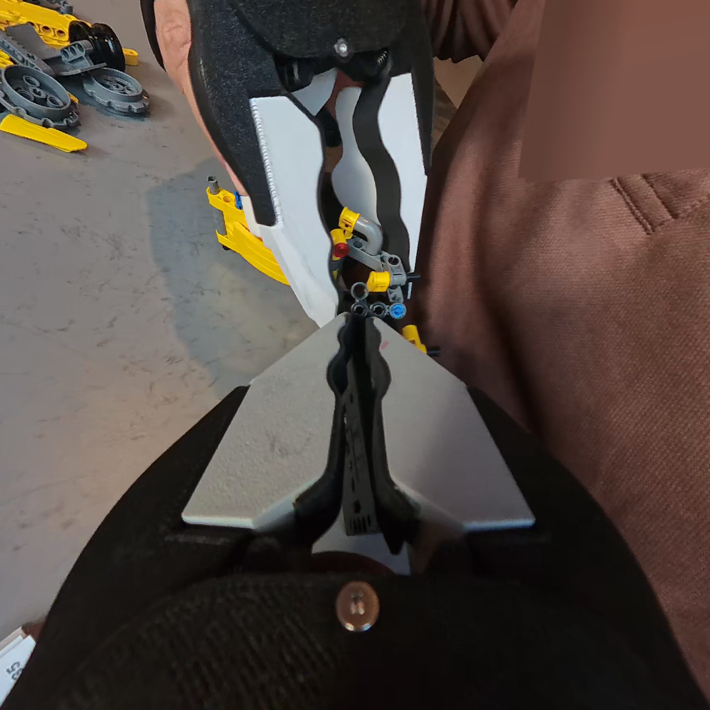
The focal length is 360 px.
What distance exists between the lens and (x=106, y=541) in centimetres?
6.2

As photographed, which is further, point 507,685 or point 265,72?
point 265,72

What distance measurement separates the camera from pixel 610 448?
0.144 metres

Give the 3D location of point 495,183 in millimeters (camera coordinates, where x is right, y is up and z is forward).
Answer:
(75, 91, 190)

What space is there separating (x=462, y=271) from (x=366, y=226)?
0.212 feet

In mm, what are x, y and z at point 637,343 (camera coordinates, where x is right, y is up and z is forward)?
(109, 5, 137)

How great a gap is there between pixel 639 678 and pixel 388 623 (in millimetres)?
31

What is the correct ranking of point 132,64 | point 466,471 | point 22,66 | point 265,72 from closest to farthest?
point 466,471 < point 265,72 < point 22,66 < point 132,64

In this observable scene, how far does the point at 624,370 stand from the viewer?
140 millimetres

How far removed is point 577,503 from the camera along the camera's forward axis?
0.067m

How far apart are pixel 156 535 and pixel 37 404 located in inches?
5.17

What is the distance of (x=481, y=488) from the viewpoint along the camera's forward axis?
0.070m

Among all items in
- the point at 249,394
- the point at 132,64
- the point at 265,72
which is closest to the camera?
the point at 249,394

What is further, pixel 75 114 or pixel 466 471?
pixel 75 114

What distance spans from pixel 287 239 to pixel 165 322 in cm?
9.5

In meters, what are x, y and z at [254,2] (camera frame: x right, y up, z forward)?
(-0.030, 0.105, 0.107)

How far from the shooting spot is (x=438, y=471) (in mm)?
73

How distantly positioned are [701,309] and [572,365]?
1.82 inches

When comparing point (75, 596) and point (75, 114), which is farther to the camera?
point (75, 114)

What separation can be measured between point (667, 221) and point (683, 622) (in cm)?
14.5

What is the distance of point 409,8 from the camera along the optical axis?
13.7 centimetres

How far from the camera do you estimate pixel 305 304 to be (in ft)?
0.553

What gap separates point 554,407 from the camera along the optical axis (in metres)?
0.165
